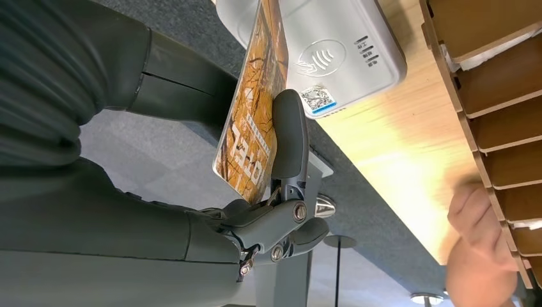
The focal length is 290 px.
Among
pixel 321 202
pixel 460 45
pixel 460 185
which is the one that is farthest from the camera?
pixel 321 202

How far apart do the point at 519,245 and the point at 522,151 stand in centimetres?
6.6

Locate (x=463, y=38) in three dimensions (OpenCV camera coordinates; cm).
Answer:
(9.7, -5.8, 14.3)

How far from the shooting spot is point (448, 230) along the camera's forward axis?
433mm

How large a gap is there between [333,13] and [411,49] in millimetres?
84

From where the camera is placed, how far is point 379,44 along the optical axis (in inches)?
7.31

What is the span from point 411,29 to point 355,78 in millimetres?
53

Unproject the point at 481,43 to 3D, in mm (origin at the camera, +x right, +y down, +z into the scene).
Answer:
(100, -52, 135)

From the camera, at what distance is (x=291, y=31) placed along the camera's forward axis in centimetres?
18.5

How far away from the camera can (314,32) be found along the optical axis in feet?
0.603

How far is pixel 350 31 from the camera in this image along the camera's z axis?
180 mm

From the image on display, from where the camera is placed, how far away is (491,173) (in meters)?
0.173

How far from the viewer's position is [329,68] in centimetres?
20.5

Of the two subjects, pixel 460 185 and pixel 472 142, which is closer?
pixel 472 142

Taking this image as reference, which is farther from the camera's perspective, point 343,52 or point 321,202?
point 321,202

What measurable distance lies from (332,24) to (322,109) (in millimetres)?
75

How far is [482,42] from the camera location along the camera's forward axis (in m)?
0.135

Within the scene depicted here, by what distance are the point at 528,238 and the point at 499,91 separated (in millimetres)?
106

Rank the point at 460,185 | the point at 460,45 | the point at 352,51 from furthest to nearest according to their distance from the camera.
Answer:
the point at 460,185
the point at 352,51
the point at 460,45

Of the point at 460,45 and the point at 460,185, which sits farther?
the point at 460,185

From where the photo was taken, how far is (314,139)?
134.9 centimetres

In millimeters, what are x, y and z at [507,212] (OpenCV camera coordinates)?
(150, 37, 180)

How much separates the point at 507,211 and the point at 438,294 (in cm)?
302.3
